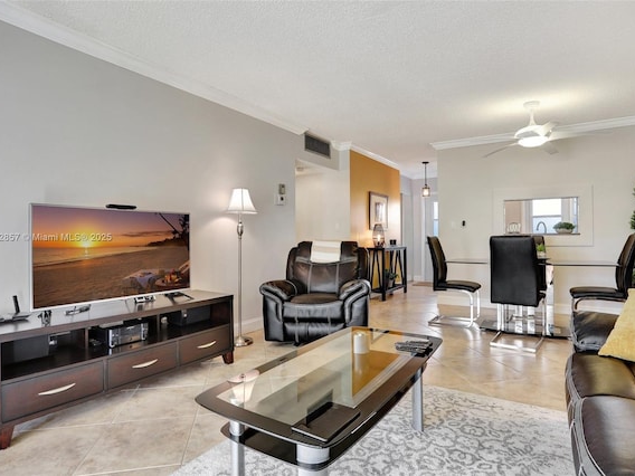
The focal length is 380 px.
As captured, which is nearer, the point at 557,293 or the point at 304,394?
the point at 304,394

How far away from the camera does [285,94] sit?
12.7 feet

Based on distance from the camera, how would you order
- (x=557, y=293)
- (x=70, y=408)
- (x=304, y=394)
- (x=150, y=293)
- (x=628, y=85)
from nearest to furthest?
(x=304, y=394) → (x=70, y=408) → (x=150, y=293) → (x=628, y=85) → (x=557, y=293)

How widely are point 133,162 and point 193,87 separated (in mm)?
968

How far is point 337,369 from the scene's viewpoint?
2.00 meters

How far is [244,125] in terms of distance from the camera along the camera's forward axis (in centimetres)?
420

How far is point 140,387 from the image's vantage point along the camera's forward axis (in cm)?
275

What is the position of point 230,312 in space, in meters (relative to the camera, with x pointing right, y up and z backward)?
(-0.74, -0.63, -3.24)

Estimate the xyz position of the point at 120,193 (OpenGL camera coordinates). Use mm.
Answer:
(-1560, 350, -3029)

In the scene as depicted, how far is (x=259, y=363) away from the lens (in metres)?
3.22

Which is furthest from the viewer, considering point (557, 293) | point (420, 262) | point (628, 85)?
point (420, 262)

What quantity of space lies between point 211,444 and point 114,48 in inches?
112

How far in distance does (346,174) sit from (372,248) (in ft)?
4.26

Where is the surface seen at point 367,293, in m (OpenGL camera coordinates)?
(0.47, -0.52, -3.53)

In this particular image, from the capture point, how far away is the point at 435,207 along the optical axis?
28.1 ft

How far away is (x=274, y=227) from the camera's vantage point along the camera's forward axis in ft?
15.3

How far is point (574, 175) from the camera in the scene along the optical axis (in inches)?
199

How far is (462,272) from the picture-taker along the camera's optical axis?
19.3 feet

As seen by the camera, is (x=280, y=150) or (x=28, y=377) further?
(x=280, y=150)

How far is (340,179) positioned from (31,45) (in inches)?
166

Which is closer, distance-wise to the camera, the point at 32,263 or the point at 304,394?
the point at 304,394

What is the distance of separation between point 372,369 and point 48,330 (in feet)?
5.94

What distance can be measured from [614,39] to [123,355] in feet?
13.4
